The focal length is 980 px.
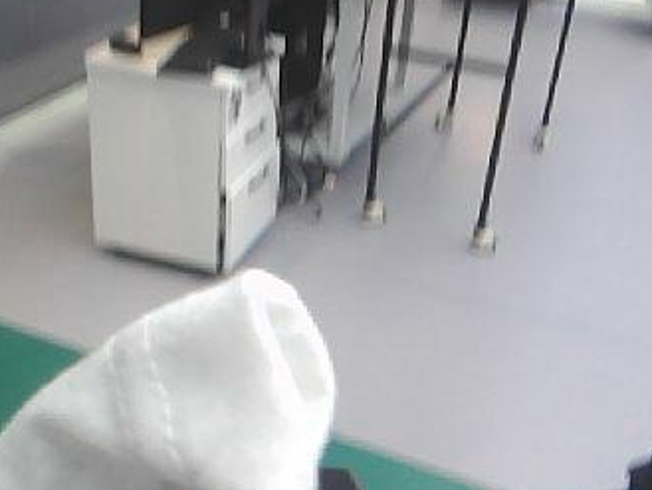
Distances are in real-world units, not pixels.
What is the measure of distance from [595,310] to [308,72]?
3.412 ft

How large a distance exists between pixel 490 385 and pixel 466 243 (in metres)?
0.71

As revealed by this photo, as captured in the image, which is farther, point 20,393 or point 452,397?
point 452,397

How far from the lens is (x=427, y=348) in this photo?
7.834 ft

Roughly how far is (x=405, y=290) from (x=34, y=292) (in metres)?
0.97

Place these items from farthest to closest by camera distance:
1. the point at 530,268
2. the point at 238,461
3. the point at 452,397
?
1. the point at 530,268
2. the point at 452,397
3. the point at 238,461

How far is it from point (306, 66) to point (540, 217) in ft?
2.88

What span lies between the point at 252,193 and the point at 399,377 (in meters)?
0.68

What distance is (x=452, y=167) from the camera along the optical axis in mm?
3371

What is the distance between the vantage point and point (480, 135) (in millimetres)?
3646

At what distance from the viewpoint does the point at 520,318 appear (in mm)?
2550

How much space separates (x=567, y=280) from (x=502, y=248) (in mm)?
221

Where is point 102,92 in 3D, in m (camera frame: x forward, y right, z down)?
(2.415, -0.555, -0.378)

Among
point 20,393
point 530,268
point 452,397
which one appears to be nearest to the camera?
point 20,393

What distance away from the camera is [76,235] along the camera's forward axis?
9.124 feet

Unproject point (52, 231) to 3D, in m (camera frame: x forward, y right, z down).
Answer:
(2.791, -0.789, -0.040)

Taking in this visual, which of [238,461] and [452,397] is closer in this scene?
[238,461]

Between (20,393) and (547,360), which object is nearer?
(20,393)

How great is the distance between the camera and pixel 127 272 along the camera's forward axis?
8.588ft

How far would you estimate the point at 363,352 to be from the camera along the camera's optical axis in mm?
2344

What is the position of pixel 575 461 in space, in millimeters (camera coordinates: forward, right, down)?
(2070, 520, 453)

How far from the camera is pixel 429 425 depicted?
2120mm

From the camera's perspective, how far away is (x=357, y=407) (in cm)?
215.2
